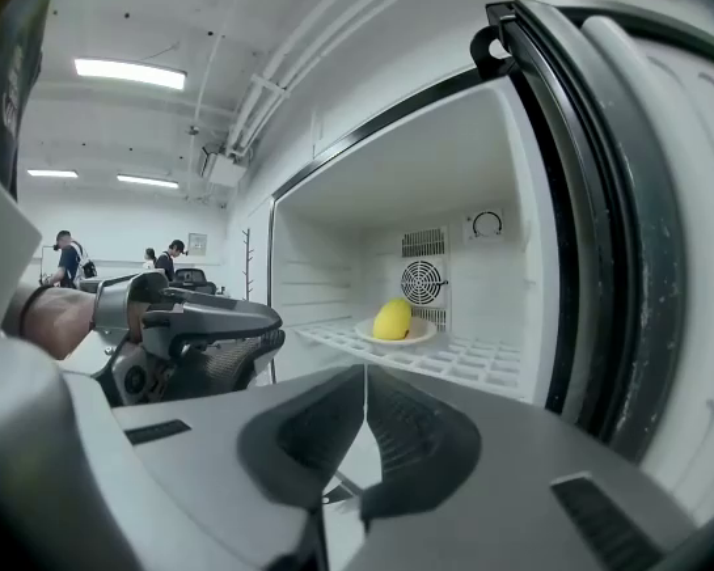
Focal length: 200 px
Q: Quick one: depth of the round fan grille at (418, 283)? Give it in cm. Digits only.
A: 35.9
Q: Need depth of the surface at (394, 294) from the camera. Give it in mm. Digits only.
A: 407
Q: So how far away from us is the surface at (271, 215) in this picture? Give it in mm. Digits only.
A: 345
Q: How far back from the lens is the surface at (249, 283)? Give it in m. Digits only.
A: 2.632
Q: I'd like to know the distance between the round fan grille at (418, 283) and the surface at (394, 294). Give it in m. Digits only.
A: 0.064
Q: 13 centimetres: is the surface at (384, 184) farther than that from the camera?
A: Yes.
